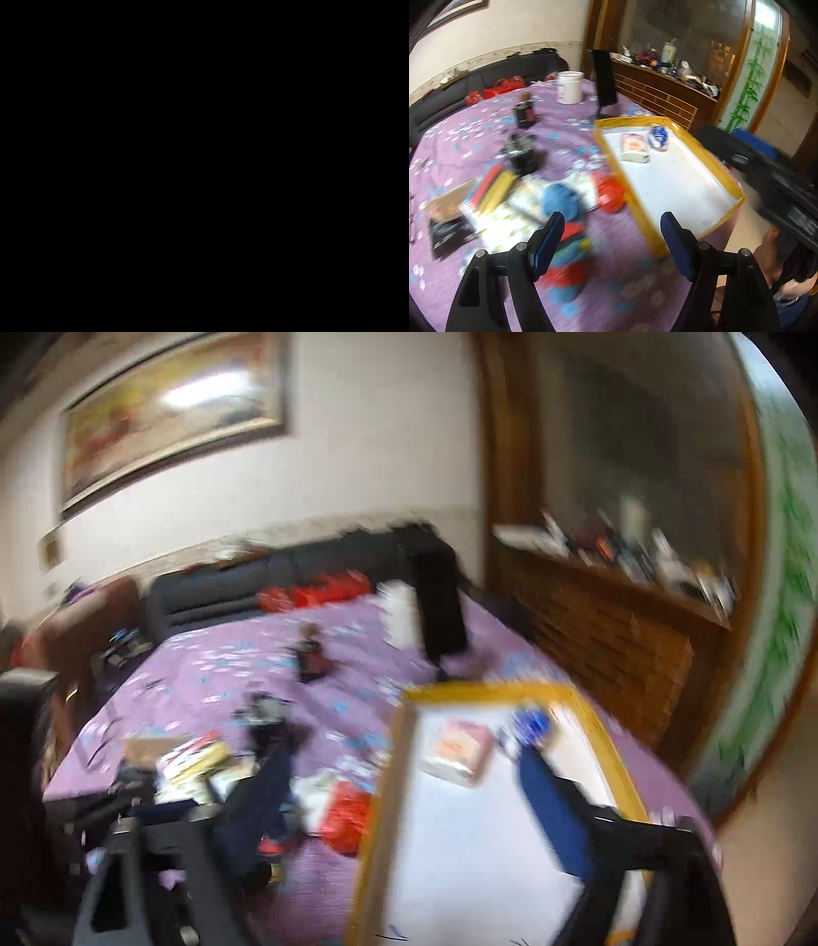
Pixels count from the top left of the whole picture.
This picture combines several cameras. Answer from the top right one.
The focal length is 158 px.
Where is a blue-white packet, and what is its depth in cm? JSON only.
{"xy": [658, 137], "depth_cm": 36.1}
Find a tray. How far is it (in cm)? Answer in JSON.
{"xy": [667, 179], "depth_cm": 30.6}
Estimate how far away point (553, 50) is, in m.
1.214
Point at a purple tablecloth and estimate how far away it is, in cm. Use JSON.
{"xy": [485, 127], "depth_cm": 34.1}
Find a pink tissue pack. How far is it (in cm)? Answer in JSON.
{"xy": [635, 148], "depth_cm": 31.5}
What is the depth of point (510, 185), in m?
0.181
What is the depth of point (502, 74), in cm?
93.5
